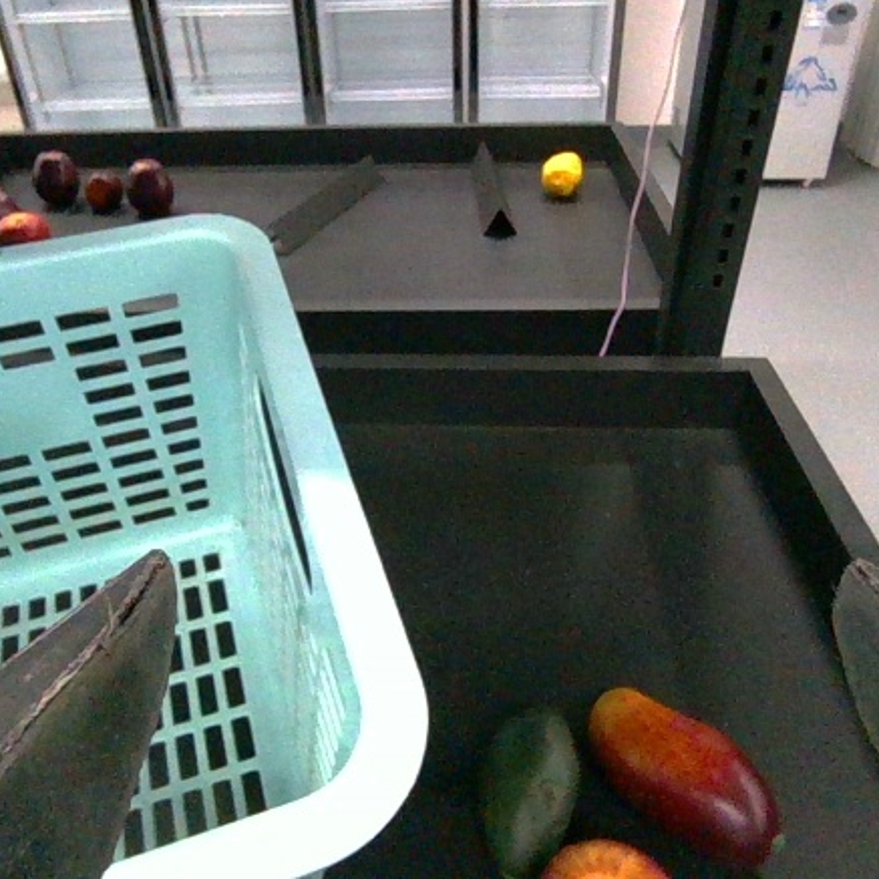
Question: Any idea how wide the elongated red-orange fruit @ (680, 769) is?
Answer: About 62 mm

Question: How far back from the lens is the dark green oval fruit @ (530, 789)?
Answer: About 459 mm

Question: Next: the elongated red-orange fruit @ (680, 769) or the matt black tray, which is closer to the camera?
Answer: The elongated red-orange fruit

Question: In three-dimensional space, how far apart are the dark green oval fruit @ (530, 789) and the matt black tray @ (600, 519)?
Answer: About 299 mm

